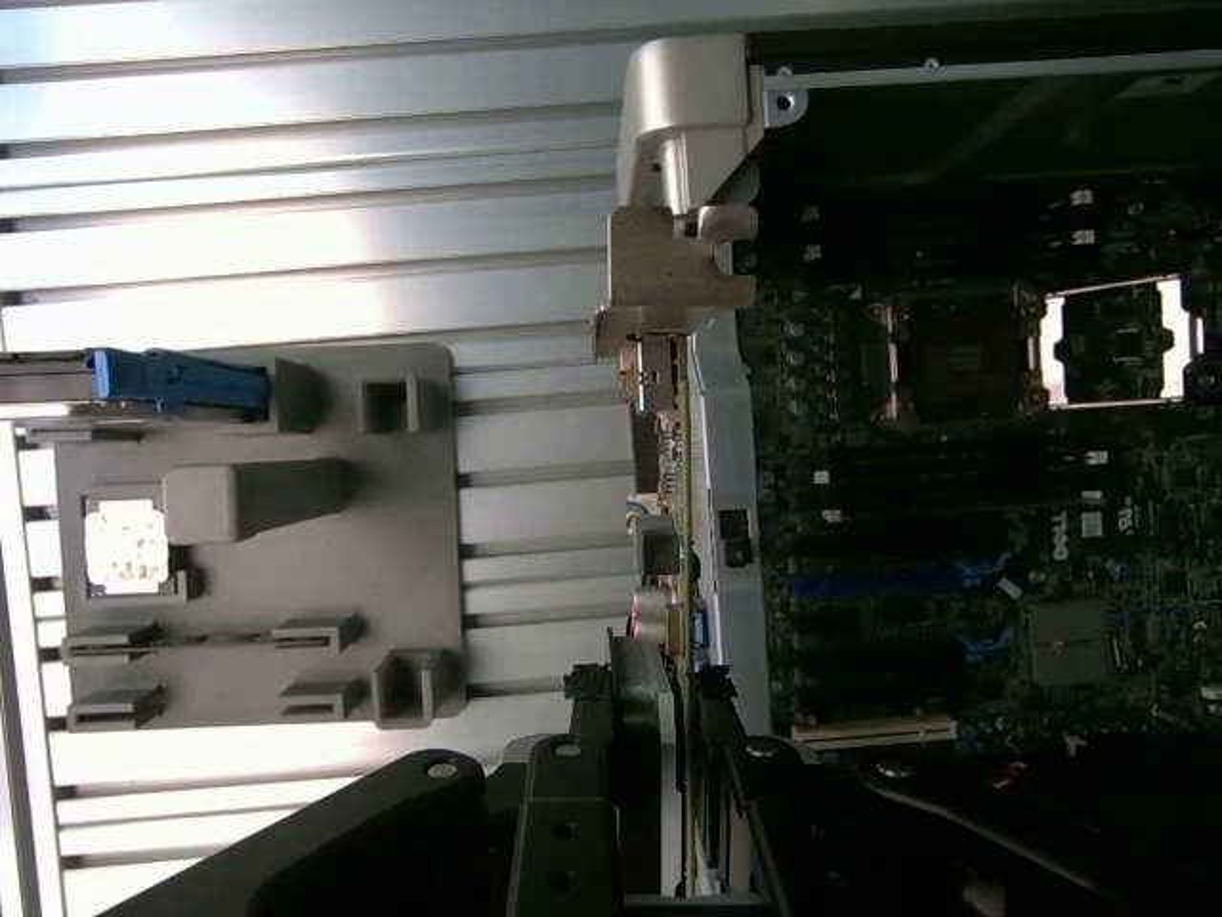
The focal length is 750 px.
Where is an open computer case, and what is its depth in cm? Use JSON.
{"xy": [728, 478], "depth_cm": 25.3}
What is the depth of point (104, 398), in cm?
25.6
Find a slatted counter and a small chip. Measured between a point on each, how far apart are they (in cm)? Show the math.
Slatted counter: at (308, 213), depth ≈ 41.3 cm
Small chip: at (125, 537), depth ≈ 39.7 cm
Gap across the image ≈ 20.0 cm
Depth gap = 41.3 - 39.7 = 1.6 cm
Total distance = √(gap across the image² + depth gap²) = √(20.0² + 1.6²) = 20.1 cm
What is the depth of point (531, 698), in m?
0.423
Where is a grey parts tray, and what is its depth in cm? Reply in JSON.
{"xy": [382, 553], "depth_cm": 41.6}
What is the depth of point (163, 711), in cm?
41.7
